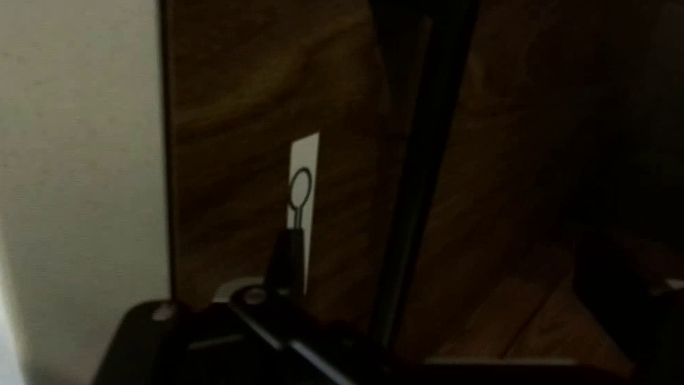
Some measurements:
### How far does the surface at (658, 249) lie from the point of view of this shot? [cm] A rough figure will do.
73 cm.

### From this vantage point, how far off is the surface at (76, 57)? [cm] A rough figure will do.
9 cm.

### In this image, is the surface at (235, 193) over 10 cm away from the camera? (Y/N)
Y.

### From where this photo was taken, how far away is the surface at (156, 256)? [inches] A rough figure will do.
5 in.

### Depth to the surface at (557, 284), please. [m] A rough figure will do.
0.61 m.

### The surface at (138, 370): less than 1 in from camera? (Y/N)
N.

